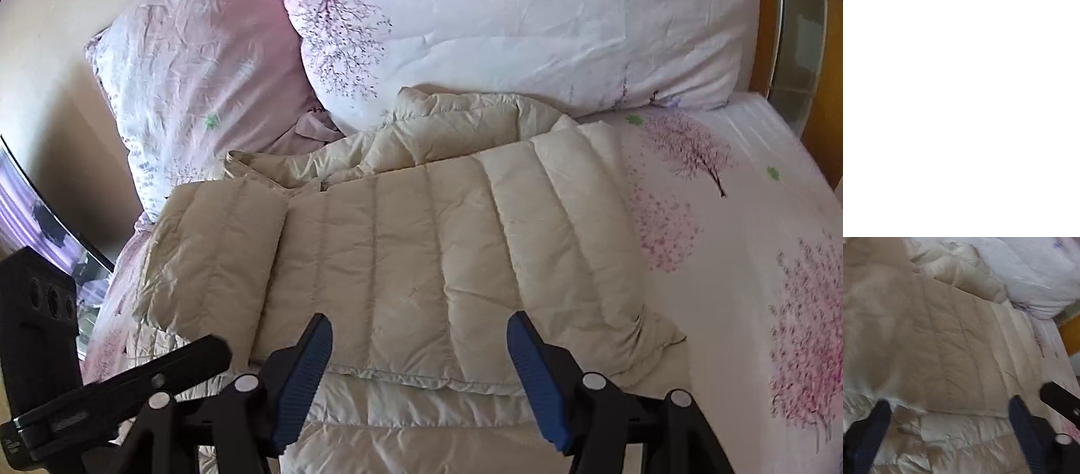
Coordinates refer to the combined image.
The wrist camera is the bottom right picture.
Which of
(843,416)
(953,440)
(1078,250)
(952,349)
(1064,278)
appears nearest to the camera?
(843,416)

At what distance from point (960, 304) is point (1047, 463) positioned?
0.214 metres

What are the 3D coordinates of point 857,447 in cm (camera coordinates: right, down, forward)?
(-3.6, 3.3, 6.0)

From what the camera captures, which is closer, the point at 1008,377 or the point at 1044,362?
the point at 1008,377

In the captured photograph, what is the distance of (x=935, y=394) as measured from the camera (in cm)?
15.6

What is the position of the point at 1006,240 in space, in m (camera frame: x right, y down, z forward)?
(0.081, -0.198, 0.308)

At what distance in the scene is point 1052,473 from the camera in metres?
0.055

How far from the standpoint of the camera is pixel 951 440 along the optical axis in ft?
0.472

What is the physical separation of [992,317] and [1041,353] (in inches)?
7.91

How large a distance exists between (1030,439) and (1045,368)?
36.7cm

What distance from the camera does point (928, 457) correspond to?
125mm

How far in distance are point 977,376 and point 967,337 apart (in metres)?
0.046

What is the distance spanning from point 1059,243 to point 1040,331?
0.243 m

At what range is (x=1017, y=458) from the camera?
180 millimetres

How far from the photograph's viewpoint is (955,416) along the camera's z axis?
0.159m

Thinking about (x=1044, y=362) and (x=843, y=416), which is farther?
(x=1044, y=362)

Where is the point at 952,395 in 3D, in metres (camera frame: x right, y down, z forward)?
(-0.007, 0.033, 0.168)

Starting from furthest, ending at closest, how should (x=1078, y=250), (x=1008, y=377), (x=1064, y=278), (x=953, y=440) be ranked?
(x=1064, y=278) > (x=1078, y=250) > (x=1008, y=377) > (x=953, y=440)

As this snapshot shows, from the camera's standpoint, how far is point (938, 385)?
163 mm

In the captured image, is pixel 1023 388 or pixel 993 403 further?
pixel 1023 388

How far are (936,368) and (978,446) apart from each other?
0.245 feet

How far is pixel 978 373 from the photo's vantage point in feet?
0.677

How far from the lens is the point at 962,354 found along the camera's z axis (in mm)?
203
